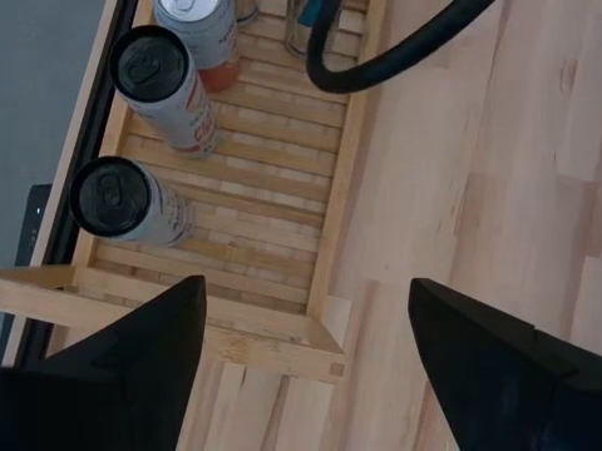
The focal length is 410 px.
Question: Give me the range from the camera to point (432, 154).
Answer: Approx. 0.441 metres.

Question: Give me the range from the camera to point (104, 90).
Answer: Approx. 0.411 metres.

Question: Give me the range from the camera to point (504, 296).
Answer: Approx. 0.433 metres.

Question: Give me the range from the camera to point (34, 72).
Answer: Approx. 1.206 metres.

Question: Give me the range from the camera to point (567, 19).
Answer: Approx. 0.465 metres.

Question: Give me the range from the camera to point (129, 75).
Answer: Approx. 0.269 metres.

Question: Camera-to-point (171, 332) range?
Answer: Approx. 0.075 metres.

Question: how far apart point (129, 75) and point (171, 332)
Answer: Approx. 0.247 metres.

